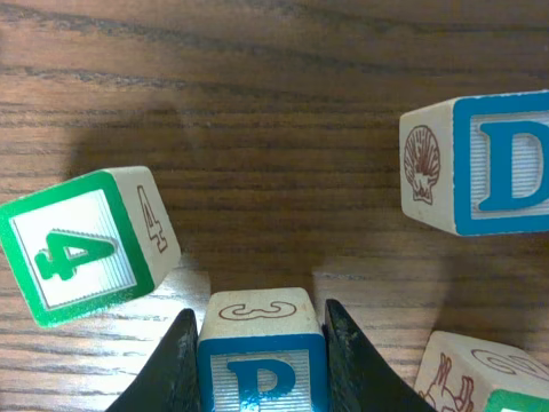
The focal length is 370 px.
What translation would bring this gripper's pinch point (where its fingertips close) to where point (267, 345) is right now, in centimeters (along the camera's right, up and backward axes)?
(0.5, 0.3, 1.0)

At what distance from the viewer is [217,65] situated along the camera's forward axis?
0.350ft

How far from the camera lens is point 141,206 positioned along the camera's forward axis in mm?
89

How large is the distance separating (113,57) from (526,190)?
0.364ft

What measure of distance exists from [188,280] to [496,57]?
0.11 meters

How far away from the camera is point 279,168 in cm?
11.1

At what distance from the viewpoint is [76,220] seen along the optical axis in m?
0.08

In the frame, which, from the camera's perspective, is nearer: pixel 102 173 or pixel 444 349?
pixel 102 173

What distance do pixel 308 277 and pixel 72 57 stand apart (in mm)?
96

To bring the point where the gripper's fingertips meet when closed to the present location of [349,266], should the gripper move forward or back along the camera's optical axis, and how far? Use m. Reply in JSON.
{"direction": "forward", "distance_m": 0.021}

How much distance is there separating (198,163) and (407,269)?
0.235 feet

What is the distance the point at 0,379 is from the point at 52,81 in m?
0.10

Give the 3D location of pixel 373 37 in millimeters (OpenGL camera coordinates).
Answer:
(28, 49, -108)

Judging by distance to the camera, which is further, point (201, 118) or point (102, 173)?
point (201, 118)

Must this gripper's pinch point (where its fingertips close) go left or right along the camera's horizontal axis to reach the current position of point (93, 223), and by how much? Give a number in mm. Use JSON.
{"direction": "left", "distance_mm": 34}

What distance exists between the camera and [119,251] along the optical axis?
0.268 feet

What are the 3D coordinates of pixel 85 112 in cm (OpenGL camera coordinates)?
(-5.6, 2.8, -10.6)

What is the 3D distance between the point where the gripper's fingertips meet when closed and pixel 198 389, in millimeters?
17

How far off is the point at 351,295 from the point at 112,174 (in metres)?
0.08

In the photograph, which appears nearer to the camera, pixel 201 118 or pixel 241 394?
pixel 241 394

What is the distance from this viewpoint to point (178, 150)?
0.357ft

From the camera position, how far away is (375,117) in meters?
0.11

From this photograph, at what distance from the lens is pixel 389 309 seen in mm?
118

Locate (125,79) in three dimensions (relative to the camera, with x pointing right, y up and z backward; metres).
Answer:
(-0.044, 0.037, -0.106)

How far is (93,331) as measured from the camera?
11.4cm
